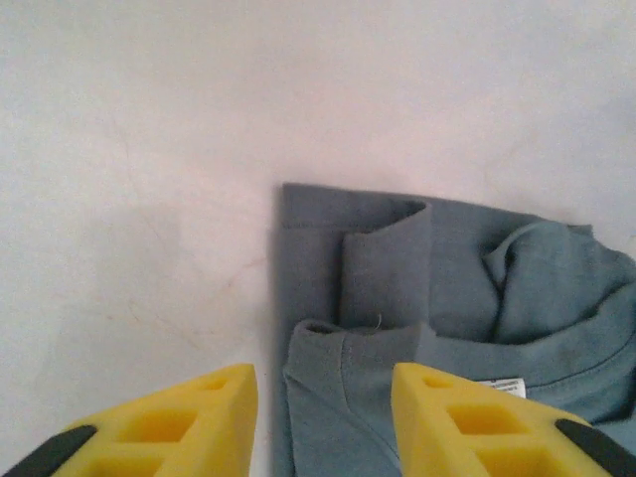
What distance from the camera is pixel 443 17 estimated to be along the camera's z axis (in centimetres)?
19.4

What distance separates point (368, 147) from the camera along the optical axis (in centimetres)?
17.7

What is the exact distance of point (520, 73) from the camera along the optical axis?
0.711 ft

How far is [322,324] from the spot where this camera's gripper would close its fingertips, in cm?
5.3

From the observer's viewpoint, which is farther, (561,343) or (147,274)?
(561,343)

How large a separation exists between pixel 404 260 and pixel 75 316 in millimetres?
123

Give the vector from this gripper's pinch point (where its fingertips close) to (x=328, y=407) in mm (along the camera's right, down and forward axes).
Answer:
(2, 31, 56)

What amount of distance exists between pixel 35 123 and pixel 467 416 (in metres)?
0.148

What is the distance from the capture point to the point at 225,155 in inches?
5.91

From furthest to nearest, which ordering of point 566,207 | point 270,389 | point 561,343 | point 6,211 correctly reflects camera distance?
point 566,207
point 561,343
point 270,389
point 6,211

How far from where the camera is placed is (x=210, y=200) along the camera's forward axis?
148mm

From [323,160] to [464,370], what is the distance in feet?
0.377

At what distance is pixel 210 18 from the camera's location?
0.147 metres

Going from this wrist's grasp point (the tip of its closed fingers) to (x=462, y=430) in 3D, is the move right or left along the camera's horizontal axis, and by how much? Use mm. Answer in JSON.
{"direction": "right", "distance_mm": 25}

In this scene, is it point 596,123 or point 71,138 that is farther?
point 596,123

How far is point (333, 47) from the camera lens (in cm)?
16.9

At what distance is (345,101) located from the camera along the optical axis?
0.172m

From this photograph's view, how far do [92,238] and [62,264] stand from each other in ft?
0.042

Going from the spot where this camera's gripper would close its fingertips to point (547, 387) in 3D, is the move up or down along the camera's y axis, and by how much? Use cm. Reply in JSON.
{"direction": "down", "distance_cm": 3.7}

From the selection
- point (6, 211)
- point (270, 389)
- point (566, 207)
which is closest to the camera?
point (6, 211)

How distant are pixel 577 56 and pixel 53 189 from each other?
28.6cm

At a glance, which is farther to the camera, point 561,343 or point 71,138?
point 561,343

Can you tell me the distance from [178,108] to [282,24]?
0.186 feet

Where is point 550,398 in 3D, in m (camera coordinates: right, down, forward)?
(0.112, 0.078, 0.186)

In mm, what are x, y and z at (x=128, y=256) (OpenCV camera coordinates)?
(-67, 7, 137)

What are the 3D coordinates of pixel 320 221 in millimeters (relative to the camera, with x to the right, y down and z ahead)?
(1, -7, 165)

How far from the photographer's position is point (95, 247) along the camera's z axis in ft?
0.434
